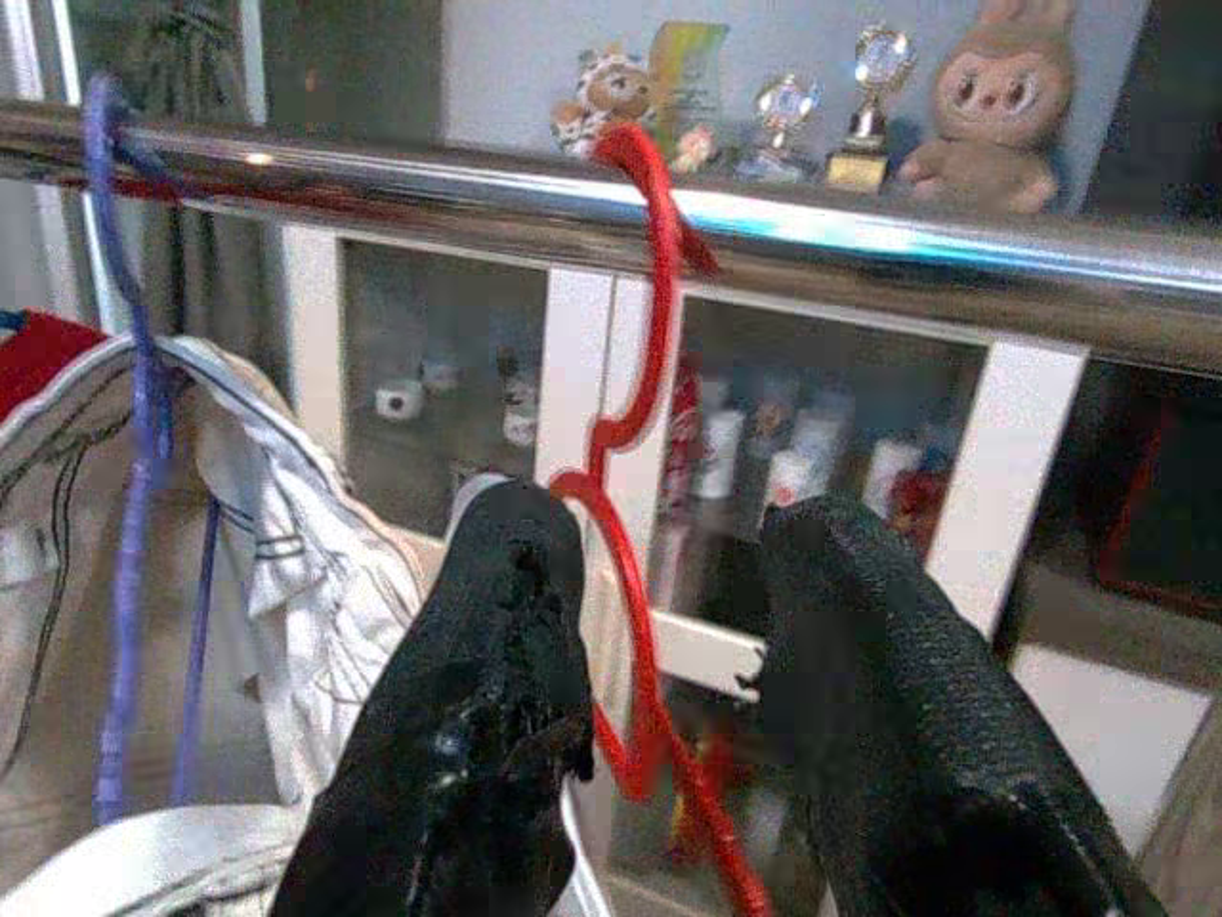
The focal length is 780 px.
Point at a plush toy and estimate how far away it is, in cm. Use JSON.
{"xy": [1003, 86], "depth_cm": 74.6}
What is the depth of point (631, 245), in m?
0.139
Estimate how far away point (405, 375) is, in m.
0.936
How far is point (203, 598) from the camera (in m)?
0.304
